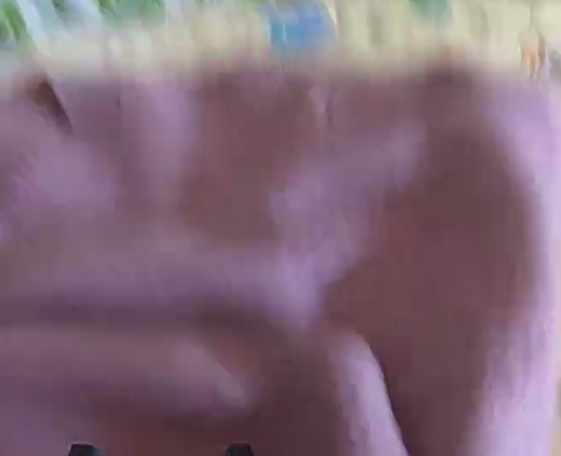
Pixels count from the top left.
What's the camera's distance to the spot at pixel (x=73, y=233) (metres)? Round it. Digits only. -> 0.21
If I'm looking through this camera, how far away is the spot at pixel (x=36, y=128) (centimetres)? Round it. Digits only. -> 25
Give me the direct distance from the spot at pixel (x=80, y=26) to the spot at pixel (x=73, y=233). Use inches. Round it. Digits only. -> 5
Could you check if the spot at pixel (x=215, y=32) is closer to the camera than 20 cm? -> no
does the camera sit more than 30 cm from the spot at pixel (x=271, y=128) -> no
